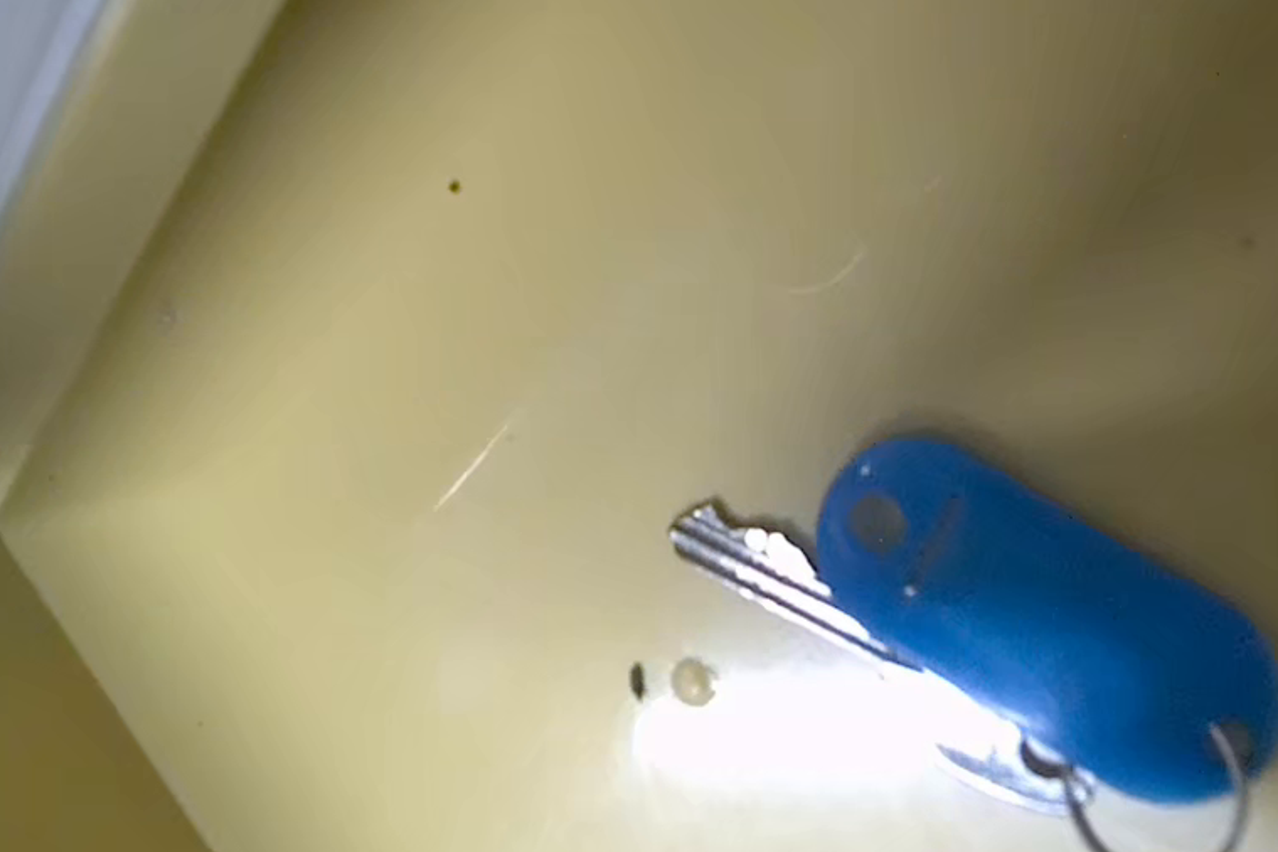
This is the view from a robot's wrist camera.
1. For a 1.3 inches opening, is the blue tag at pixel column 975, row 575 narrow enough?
yes
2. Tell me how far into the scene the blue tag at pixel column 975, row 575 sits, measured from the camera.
4.5 inches.
